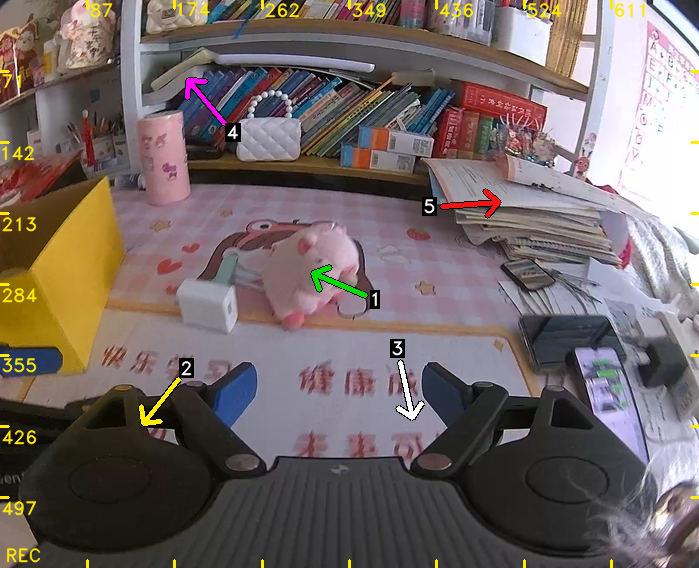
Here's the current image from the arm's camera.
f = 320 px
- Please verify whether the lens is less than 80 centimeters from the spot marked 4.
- yes
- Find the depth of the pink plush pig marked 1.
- ~27 centimeters
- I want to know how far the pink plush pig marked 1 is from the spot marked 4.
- ~56 centimeters
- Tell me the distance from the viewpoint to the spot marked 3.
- ~25 centimeters
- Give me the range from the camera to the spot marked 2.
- ~6 centimeters
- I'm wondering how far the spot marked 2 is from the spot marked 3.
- ~23 centimeters
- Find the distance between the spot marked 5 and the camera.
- ~41 centimeters
